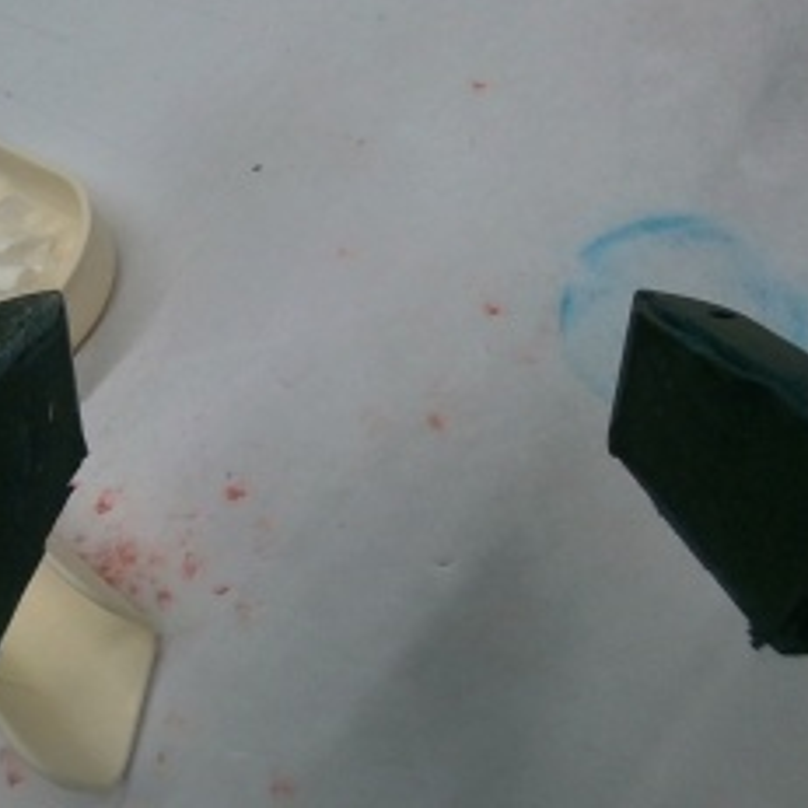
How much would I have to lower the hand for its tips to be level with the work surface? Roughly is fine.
55 mm
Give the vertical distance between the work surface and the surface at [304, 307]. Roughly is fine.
0 mm
